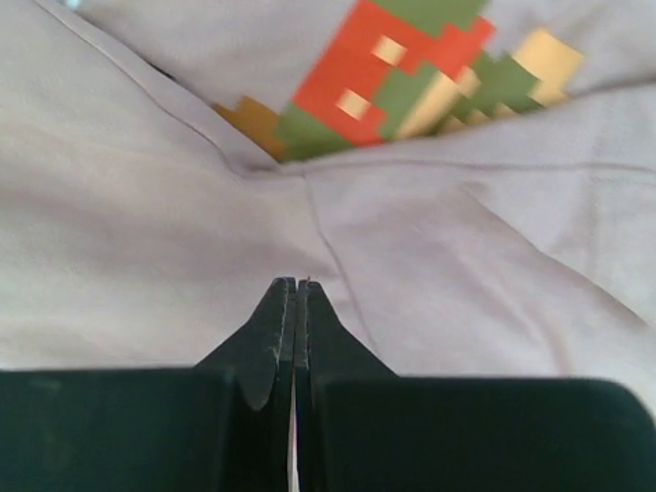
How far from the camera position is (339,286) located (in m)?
0.18

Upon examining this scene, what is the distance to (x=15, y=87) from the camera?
0.15m

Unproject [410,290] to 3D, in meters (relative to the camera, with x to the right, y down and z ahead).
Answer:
(0.029, 0.016, 0.192)

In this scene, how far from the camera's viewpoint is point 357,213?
0.594 ft

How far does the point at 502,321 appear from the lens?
0.20 metres

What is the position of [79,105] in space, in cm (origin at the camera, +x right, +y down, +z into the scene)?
(-7.3, -4.1, 15.4)

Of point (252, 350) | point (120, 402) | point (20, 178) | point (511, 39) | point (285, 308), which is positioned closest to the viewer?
point (120, 402)

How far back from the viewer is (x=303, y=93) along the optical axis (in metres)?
0.17

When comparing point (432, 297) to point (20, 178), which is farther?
point (432, 297)

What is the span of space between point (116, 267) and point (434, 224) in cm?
10.7

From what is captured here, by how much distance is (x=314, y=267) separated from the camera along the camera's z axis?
7.16 inches

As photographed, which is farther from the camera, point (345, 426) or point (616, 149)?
point (616, 149)

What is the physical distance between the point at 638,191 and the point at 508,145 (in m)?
0.06

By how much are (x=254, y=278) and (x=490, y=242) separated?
0.08 metres

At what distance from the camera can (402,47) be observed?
0.17 metres

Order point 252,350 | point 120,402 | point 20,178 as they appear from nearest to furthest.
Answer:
point 120,402
point 252,350
point 20,178

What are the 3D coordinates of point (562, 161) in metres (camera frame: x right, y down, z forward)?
(0.083, -0.030, 0.193)

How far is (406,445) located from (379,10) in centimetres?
16.1

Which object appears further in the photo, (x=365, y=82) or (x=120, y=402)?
(x=365, y=82)

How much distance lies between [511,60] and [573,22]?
26 mm

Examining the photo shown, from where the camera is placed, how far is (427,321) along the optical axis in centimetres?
19.5

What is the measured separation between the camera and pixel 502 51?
182mm

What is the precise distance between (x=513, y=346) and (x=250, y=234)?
105 mm
